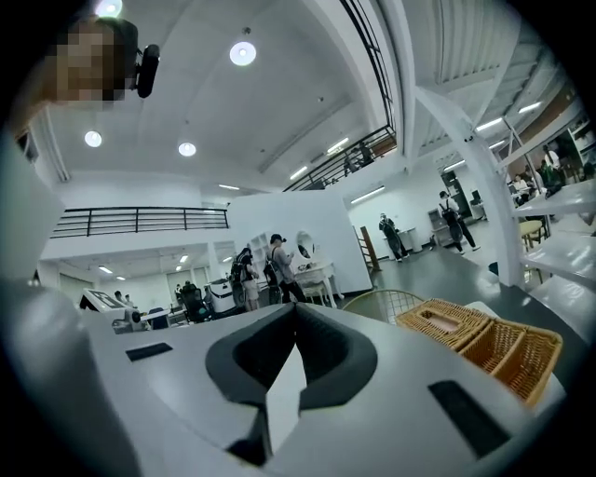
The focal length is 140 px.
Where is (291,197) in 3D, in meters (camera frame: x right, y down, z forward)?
(-0.143, -0.887, 3.201)

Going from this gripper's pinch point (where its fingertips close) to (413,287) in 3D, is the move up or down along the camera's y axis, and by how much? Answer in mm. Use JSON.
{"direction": "down", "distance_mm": 783}

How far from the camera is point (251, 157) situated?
19.870 ft

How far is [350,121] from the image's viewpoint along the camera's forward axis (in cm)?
520.1

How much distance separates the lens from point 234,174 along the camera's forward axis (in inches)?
254.91

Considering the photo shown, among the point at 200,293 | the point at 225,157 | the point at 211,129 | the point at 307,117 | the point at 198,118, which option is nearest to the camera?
the point at 200,293

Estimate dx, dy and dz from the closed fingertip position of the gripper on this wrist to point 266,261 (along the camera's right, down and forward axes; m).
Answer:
(-0.512, 0.383, 2.169)

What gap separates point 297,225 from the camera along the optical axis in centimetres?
310.9

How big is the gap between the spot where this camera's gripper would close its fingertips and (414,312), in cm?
34.0

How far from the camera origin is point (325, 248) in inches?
108.61

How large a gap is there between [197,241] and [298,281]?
360.0 cm

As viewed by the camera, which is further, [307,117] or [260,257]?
[307,117]

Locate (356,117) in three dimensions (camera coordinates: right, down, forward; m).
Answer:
(2.636, -5.321, 5.008)

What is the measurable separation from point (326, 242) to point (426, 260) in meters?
2.52

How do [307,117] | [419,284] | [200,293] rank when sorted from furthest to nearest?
1. [307,117]
2. [200,293]
3. [419,284]

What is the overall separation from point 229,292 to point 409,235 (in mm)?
5482

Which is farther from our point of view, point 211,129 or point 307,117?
point 307,117

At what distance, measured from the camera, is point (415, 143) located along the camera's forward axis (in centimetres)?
207.4

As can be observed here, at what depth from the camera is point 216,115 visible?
3.43 meters

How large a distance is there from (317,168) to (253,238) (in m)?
3.15

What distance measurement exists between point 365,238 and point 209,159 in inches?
267.82

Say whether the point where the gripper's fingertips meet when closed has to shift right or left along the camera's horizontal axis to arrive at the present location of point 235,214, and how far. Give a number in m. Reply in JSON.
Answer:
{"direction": "left", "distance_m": 2.095}

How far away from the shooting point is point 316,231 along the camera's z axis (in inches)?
113.40

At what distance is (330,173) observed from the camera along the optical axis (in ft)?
15.69

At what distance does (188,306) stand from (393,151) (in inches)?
252.22

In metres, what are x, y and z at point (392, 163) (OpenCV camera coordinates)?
(2.581, -1.958, 3.174)
